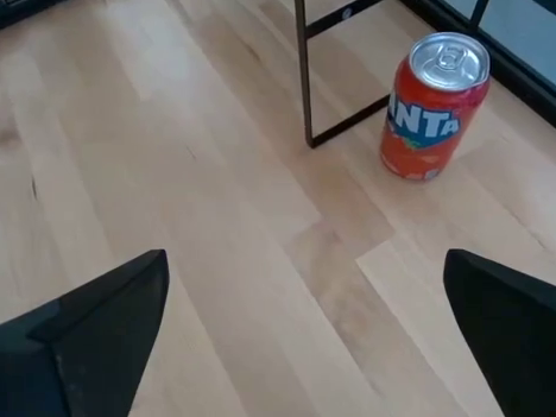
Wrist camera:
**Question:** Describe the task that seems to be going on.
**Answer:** An open gripper seems to be getting ready to pick up a drink can from a wooden surface.

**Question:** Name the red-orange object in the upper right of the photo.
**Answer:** A Fanta soda can.

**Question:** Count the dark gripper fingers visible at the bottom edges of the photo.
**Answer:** There are two dark gripper fingers.

**Question:** How long is a straight line from the fingertips to the orange can near x=430, y=107?
**Answer:** Approx. 8.4in

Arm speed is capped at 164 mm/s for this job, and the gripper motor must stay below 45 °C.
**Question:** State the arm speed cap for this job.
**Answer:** The arm speed is capped at 164 mm/s.

